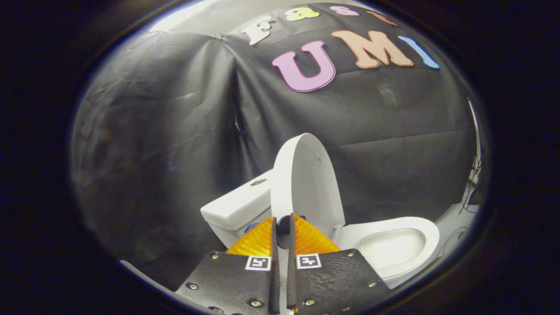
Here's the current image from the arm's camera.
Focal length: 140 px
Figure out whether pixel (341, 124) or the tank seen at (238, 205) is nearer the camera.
The tank seen at (238, 205)

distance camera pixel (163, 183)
0.405 metres

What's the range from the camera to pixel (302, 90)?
0.639 metres

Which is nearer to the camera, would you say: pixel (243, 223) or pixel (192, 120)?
Pixel (243, 223)

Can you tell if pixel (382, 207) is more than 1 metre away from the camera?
No

